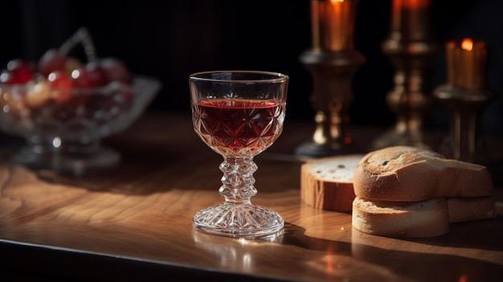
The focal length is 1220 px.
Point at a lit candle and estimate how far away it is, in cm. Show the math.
Pixel: (466, 63)
Endpoints: (464, 38), (469, 87)
Size in the image = √((469 - 464)² + (87 - 38)²) = 49 px
Actual size ≈ 4.9 cm
Distance from the camera = focal length · actual size / size in the image = 1220 · 4.9 / 49 = 122.0 cm
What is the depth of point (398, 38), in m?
1.372
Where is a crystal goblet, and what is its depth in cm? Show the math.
Pixel: (239, 140)
Endpoints: (239, 71), (239, 236)
Size in the image = 236 - 71 = 165 px
Actual size ≈ 14.6 cm
Distance from the camera = focal length · actual size / size in the image = 1220 · 14.6 / 165 = 108.0 cm
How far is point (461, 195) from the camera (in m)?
1.090
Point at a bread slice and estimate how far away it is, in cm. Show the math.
Pixel: (417, 177)
Endpoints: (354, 173), (491, 180)
Size in the image = √((491 - 354)² + (180 - 173)²) = 137 px
Actual size ≈ 12.0 cm
Distance from the camera = focal length · actual size / size in the image = 1220 · 12.0 / 137 = 106.9 cm
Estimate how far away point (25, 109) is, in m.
1.363
